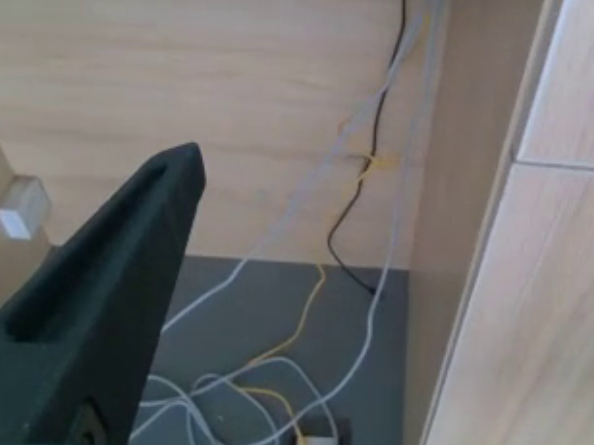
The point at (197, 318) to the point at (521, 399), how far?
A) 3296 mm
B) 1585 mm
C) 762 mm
C
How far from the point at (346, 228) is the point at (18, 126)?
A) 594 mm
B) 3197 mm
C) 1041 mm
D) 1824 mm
A
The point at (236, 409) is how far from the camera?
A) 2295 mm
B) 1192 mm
B
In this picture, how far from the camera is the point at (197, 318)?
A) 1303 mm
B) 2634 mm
A
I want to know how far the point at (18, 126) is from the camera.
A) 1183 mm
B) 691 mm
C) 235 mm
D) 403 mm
A
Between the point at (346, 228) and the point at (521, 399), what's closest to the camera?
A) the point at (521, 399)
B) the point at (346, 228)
A
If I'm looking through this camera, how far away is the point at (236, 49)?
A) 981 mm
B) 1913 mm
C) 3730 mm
A
